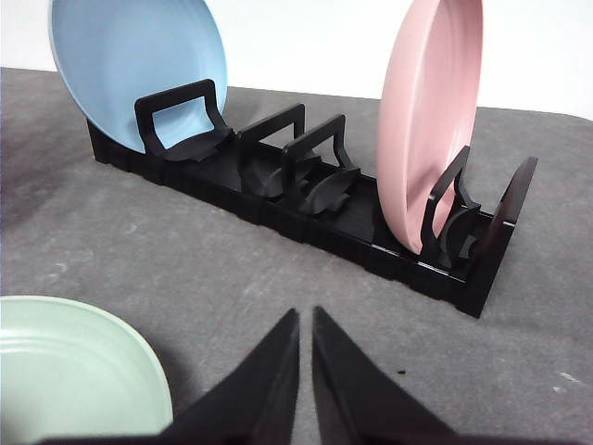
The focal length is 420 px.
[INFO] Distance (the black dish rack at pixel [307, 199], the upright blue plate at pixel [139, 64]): 23.2 cm
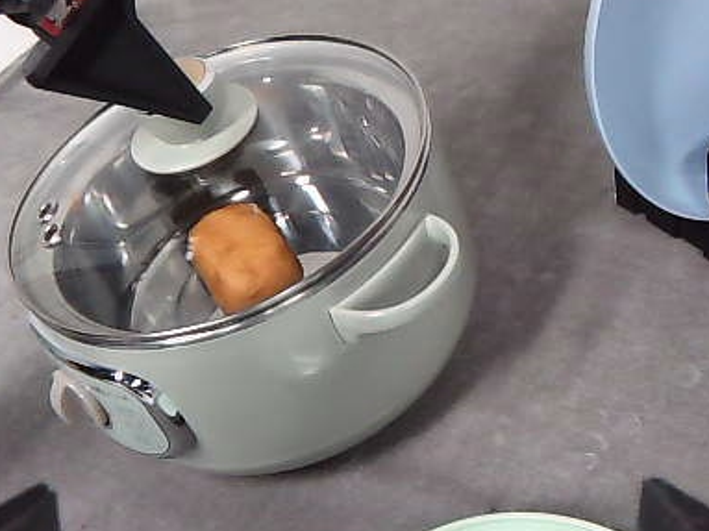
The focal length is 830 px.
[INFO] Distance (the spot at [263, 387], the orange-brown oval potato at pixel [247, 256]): 9.4 cm
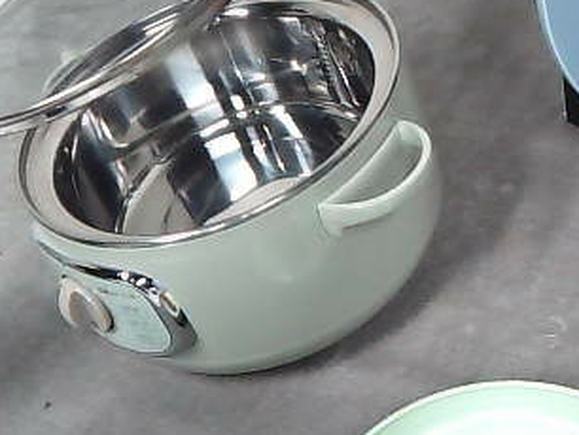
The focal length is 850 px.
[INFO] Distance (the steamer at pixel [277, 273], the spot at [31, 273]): 29.4 cm
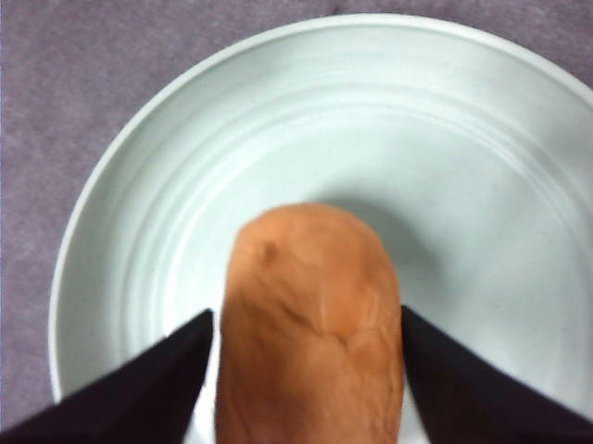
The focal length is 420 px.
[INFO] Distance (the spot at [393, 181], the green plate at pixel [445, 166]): 1.7 cm
